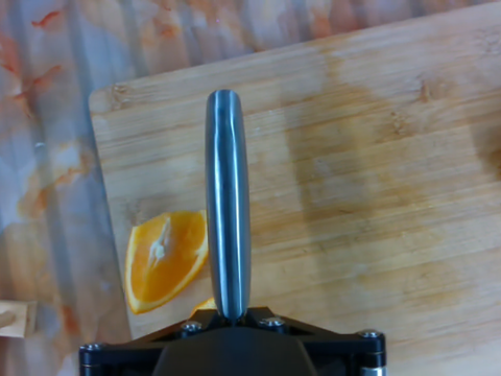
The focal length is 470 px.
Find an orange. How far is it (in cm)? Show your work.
Position in the image: (166, 254)
Endpoints: (162, 214), (168, 301)
Apparent size = sqrt((168 - 162)^2 + (301 - 214)^2) = 87 px
Physical size ≈ 5.3 cm
Depth = focal length * physical size / apparent size = 470 * 5.3 / 87 = 28.6 cm
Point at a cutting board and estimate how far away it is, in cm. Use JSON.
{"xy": [410, 196], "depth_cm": 30.6}
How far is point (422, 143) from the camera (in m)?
0.309
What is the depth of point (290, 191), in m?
0.308
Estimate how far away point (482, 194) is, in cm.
30.4
